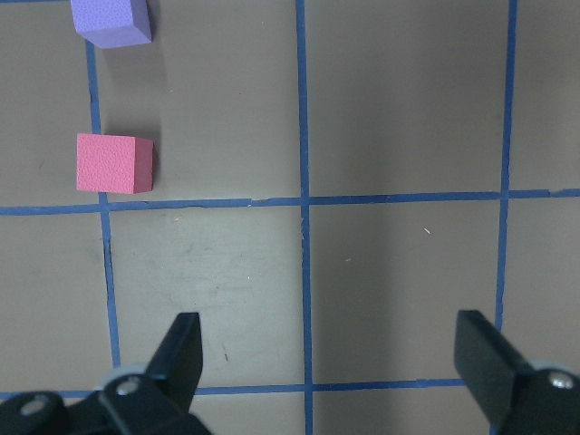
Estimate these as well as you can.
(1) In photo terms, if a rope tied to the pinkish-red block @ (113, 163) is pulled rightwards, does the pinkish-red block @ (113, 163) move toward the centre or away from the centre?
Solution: Toward the centre
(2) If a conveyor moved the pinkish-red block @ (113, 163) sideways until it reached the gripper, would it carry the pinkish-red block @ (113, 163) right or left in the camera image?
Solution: Right
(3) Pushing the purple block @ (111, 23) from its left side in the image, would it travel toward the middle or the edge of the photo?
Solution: The middle
